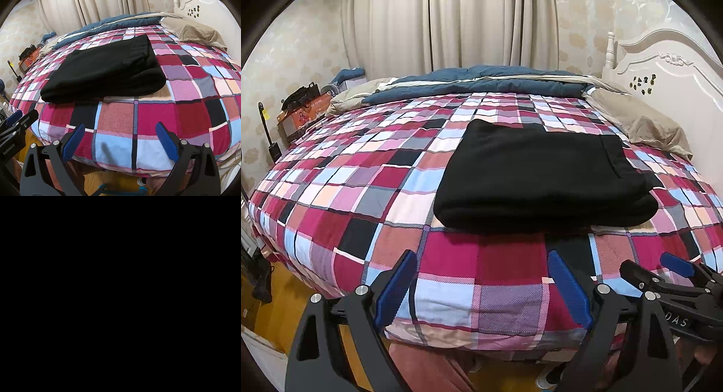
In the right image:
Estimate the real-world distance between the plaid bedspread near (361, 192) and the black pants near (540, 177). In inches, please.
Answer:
approx. 11 in
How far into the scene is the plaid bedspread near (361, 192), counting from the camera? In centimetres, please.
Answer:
approx. 26 cm
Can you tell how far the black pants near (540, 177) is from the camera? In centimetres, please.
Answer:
approx. 20 cm
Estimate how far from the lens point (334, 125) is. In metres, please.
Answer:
approx. 0.64 m
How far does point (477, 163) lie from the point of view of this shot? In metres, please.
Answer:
approx. 0.23 m
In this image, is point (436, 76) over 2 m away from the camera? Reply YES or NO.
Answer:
NO
